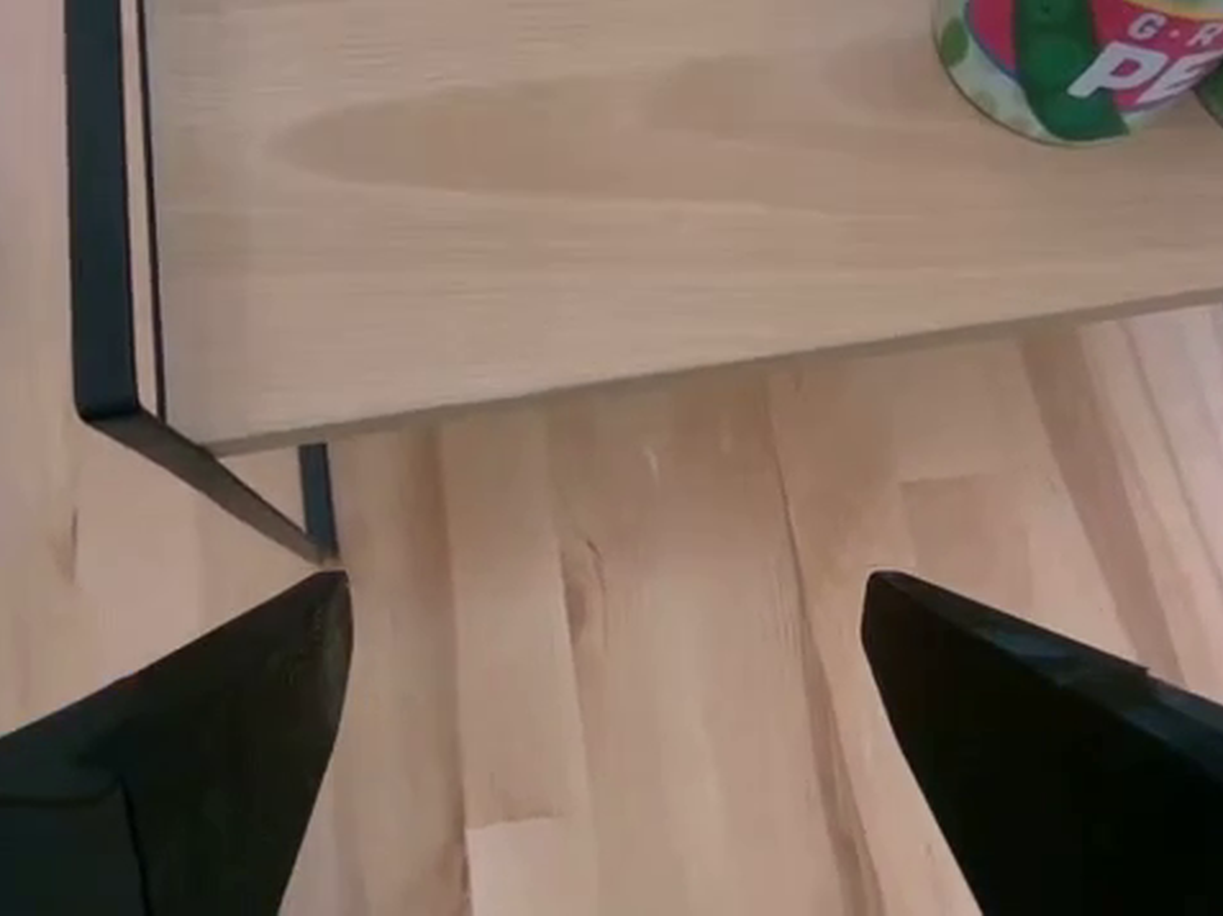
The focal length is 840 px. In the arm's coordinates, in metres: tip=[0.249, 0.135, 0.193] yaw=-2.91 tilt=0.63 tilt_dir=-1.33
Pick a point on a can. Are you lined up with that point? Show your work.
Can: pixel (1070, 65)
Where the gripper would land if lowered straight down: (577, 661)
Gap right in the image ≈ 0.105 m
Gap up in the image ≈ 0.122 m
Image right, in the arm's axes = (cos(yaw), sin(yaw)) = (cos(-2.91), sin(-2.91)) = (-0.973, -0.230)
Image up, in the arm's axes = (-sin(yaw), cos(yaw)) = (0.230, -0.973)
Move = gap right * image right + gap up * image up = 0.105 * (-0.973, -0.230) + 0.122 * (0.230, -0.973) = (-0.074, -0.143) m
Goal = tip + move = (0.249, 0.135) + (-0.074, -0.143) = (0.175, -0.008) m
Distance to move = sqrt((-0.074)^2 + (-0.143)^2) = 0.161 m
Lined up (within 0.02 m)? 0.161 >= 0.02, so no
